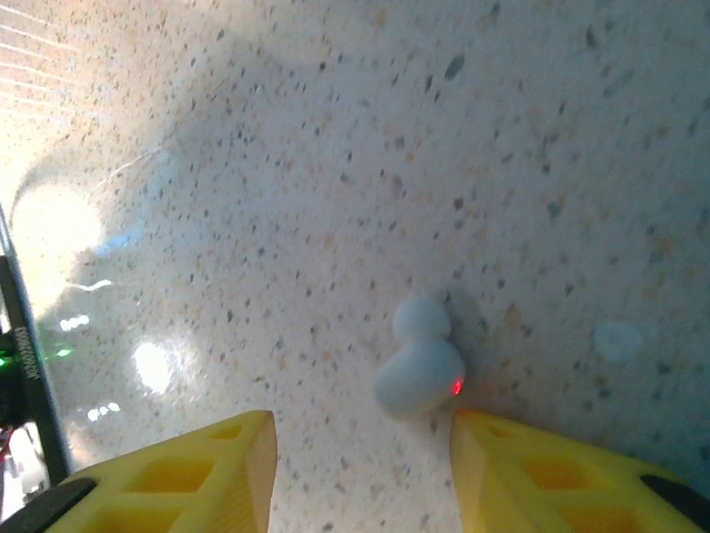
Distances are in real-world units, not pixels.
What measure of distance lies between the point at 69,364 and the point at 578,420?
0.283 m

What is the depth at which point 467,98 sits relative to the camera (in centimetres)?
9.2

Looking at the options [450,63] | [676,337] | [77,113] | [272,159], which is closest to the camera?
[676,337]

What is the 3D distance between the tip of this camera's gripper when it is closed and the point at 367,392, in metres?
0.020

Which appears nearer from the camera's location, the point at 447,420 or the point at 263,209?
the point at 447,420

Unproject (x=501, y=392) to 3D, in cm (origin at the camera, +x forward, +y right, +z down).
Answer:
(8.9, 3.0, 2.5)

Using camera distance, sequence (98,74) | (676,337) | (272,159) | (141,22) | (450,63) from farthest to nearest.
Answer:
(98,74), (141,22), (272,159), (450,63), (676,337)

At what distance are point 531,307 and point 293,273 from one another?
0.227 ft

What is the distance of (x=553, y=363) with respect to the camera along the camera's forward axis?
8.3cm

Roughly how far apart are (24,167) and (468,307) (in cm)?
34.9

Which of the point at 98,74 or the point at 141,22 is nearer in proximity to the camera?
the point at 141,22

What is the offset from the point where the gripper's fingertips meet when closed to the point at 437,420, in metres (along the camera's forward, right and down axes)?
(0.006, 0.017, 0.000)

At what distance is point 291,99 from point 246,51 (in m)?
0.029

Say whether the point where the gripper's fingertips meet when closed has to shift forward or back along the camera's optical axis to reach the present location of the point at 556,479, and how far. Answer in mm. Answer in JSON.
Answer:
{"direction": "back", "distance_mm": 21}

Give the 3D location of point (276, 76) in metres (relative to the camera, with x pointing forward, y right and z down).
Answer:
(0.131, -0.024, -0.059)

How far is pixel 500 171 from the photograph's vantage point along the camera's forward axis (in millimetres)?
88

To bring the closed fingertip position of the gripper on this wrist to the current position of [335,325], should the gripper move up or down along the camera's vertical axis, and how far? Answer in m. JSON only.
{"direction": "up", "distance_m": 0.020}

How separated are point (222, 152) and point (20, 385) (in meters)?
0.262

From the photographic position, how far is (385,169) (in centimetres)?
10.6

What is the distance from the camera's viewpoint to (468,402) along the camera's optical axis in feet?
0.309

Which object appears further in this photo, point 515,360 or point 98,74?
point 98,74

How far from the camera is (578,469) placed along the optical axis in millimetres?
69

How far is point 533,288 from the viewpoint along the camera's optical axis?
0.085m

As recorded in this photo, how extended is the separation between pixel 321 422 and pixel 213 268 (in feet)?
0.226

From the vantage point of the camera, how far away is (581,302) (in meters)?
0.079

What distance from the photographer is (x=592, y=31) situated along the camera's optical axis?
0.076 m

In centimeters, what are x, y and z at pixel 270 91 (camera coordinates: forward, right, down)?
(13.3, -2.7, -5.5)
